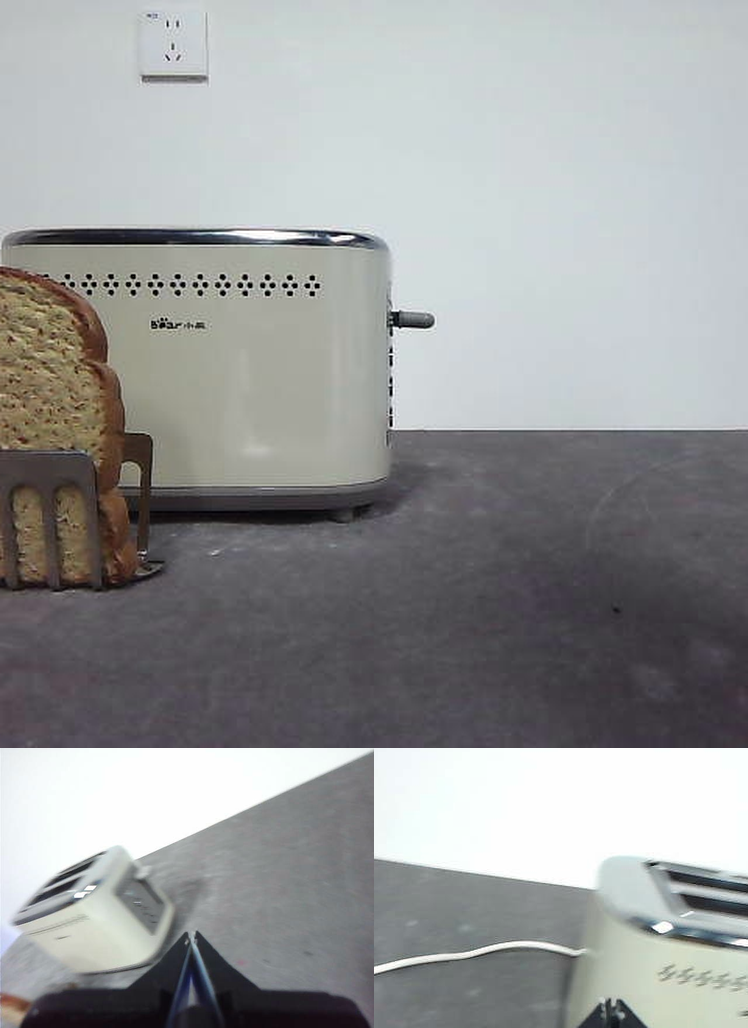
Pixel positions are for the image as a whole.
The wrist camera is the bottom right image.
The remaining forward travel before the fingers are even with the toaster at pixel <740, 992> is 18.4 centimeters.
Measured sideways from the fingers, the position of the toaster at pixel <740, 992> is 9.1 centimeters right.
